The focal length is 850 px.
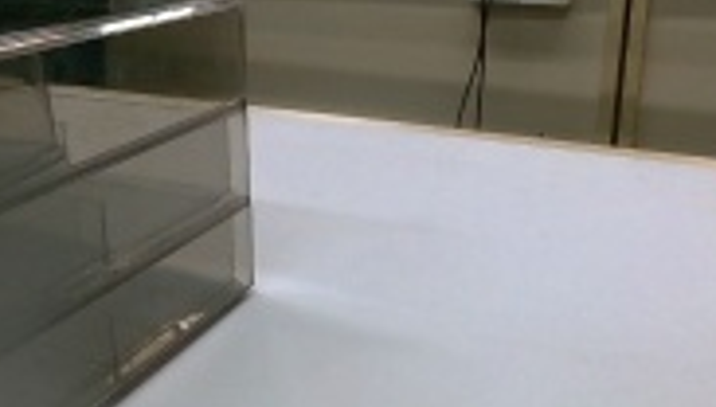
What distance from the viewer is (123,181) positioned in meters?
0.267

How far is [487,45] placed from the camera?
3.635 feet

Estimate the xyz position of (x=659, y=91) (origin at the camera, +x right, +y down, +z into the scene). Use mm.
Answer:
(355, -133, 1040)

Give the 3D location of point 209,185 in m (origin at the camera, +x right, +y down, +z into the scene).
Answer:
(-0.054, -0.006, 0.306)

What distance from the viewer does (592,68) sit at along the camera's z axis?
1060 millimetres

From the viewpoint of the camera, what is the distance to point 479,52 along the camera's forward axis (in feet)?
3.645

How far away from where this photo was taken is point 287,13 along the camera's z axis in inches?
47.47

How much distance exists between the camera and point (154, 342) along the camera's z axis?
28.9 cm

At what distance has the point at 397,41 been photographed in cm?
115.7

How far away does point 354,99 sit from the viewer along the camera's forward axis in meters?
1.208

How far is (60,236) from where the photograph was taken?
24.5cm

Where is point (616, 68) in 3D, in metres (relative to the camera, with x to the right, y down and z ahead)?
(0.308, -0.163, 1.049)

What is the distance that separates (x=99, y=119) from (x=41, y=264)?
0.165 feet

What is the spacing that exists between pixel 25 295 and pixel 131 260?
0.140ft
